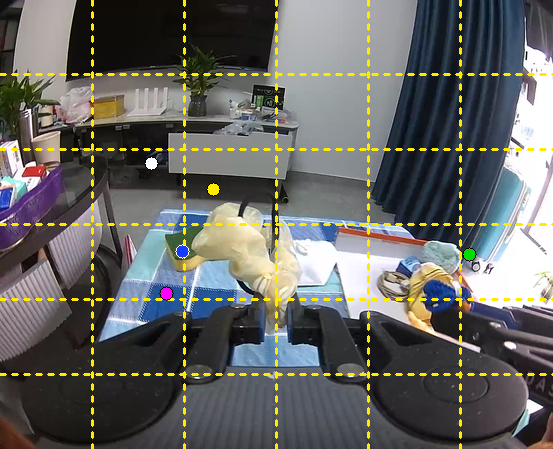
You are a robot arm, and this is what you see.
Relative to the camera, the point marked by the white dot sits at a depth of 51 in.
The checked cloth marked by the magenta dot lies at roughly 13 in from the camera.
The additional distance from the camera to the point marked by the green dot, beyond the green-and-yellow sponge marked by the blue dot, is 37 in.
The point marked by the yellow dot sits 59 in from the camera.
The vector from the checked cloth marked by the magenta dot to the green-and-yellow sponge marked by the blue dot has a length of 3 in.
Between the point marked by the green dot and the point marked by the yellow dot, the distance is 66 in.
